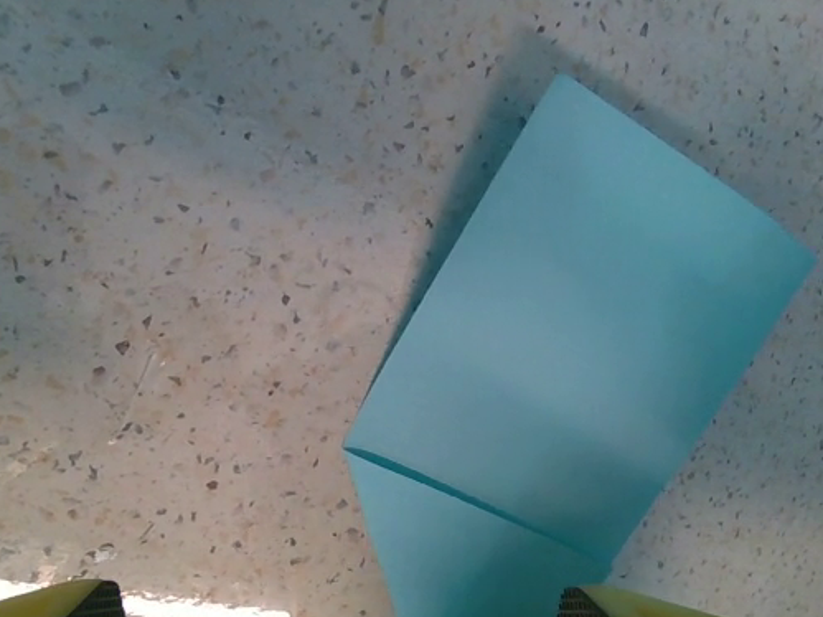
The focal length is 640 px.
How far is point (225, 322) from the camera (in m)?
0.14
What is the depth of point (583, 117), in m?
0.17
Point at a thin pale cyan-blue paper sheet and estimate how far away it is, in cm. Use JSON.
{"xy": [612, 287], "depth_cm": 18.6}
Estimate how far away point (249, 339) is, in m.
0.14
